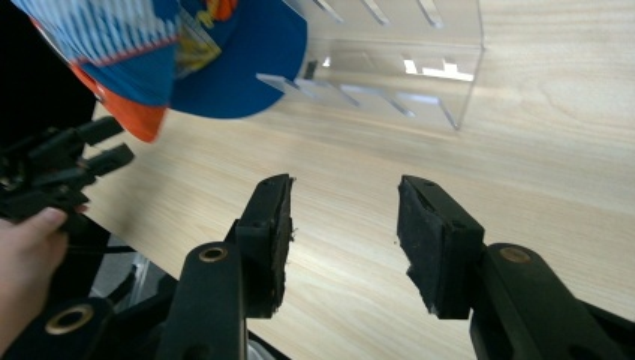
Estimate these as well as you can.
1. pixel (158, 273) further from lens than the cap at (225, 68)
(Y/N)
Y
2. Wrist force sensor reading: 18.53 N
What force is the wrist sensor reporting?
The wrist sensor is reporting a force of 18.53 N.
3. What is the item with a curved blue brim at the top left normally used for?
It is worn on the head, often to shade the face from the sun.
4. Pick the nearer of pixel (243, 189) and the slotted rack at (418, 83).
the slotted rack at (418, 83)
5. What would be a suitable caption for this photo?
An open black gripper hovers over a pale wood-grain surface near a blue and orange cap and a clear slotted rack.
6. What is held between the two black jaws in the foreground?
Nothing
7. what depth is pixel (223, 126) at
approx. 362 mm
